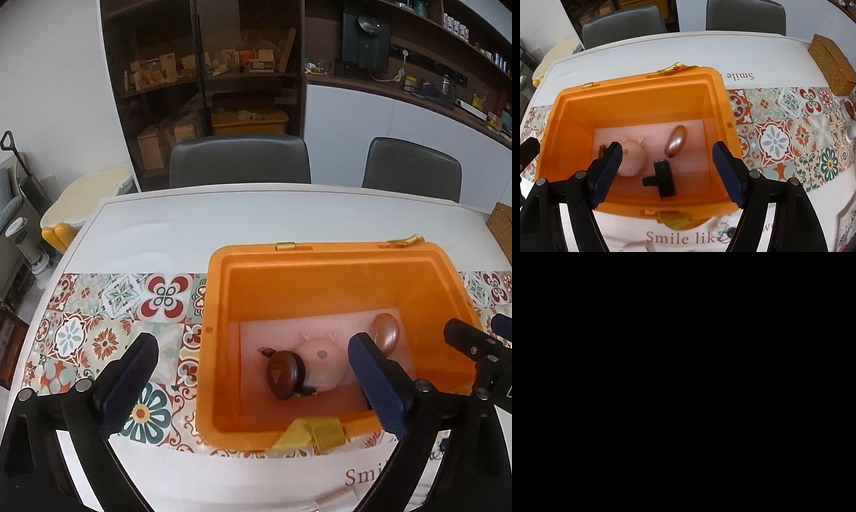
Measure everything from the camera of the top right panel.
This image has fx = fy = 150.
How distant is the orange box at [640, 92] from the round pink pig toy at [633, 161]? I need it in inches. approximately 4.9 in
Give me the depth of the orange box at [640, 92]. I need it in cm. approximately 23.7 cm
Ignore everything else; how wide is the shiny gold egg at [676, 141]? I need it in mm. approximately 29 mm
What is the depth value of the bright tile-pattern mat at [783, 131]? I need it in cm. approximately 27.7 cm
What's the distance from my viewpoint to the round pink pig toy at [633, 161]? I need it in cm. approximately 25.6 cm
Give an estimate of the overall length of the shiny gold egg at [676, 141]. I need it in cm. approximately 6.5 cm
